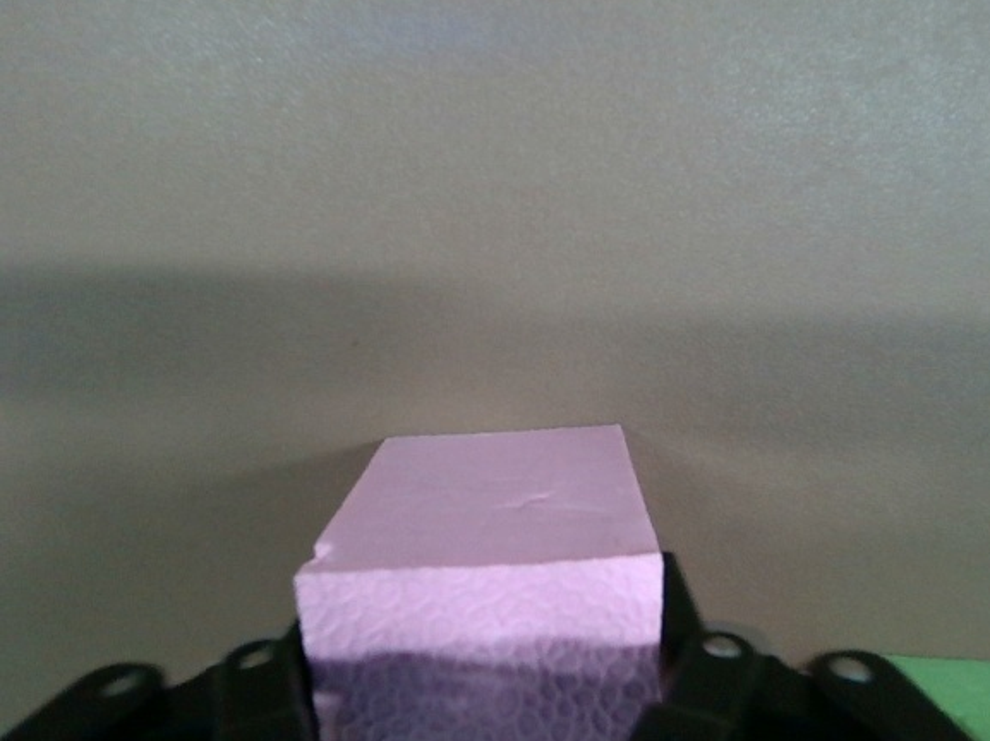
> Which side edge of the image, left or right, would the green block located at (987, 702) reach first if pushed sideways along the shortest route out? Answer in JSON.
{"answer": "right"}
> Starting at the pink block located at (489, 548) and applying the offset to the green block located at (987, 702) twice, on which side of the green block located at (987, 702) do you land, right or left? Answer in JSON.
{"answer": "right"}
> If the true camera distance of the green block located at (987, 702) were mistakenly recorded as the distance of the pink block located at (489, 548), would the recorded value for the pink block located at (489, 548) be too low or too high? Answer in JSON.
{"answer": "too high"}
